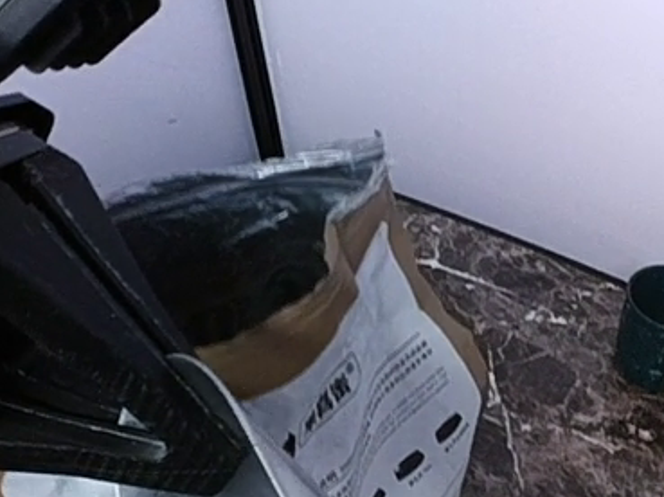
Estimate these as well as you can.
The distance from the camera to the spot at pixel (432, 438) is 29 cm.
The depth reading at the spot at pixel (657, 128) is 55 cm.
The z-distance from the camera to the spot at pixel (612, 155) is 60 cm.
